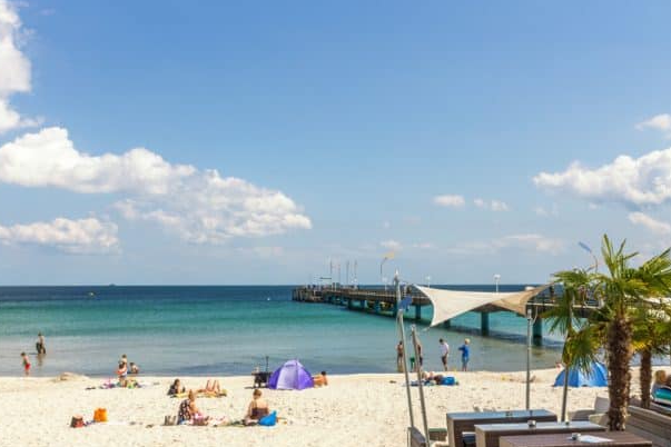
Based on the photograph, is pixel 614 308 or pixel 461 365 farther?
pixel 461 365

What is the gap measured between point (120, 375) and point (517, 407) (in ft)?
44.9

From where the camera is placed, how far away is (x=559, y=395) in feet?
54.8

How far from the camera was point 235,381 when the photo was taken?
2199 centimetres

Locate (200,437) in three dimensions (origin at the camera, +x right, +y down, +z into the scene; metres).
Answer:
(-2.42, 3.86, 11.95)

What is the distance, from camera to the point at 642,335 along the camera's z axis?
839 cm

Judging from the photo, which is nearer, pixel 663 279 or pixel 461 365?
pixel 663 279

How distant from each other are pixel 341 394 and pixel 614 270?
1119 centimetres

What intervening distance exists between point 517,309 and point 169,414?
27.7 feet

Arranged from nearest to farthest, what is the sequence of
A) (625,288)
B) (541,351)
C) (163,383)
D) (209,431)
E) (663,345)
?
1. (625,288)
2. (663,345)
3. (209,431)
4. (163,383)
5. (541,351)

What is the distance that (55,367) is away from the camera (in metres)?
31.0

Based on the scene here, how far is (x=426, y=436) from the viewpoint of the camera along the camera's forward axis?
324 inches

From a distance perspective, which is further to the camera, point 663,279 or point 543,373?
point 543,373

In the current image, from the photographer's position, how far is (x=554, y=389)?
713 inches

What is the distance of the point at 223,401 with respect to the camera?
16599mm

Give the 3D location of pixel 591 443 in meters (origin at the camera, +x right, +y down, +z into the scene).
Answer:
(2.12, 1.82, 5.37)

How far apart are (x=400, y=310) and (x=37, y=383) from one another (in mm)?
19440

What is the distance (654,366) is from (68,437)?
22.0 metres

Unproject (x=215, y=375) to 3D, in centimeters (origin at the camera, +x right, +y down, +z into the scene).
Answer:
(-492, 624, 2725)

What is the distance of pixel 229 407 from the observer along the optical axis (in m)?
15.7

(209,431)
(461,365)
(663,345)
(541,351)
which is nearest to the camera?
(663,345)

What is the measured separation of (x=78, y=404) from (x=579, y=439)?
1439 cm

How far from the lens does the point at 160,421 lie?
14.0 meters
